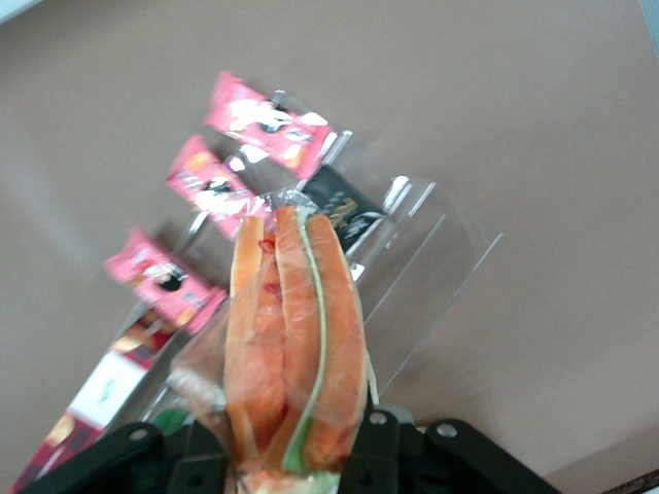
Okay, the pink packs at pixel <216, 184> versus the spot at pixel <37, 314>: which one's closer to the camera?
the pink packs at pixel <216, 184>
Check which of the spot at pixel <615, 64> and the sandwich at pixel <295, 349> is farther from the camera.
the spot at pixel <615, 64>
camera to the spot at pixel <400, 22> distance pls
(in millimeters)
438 millimeters
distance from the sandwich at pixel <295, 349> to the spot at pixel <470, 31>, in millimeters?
456 millimeters
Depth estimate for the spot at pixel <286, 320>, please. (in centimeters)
12.2 centimeters
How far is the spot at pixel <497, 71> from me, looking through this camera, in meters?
0.448 meters
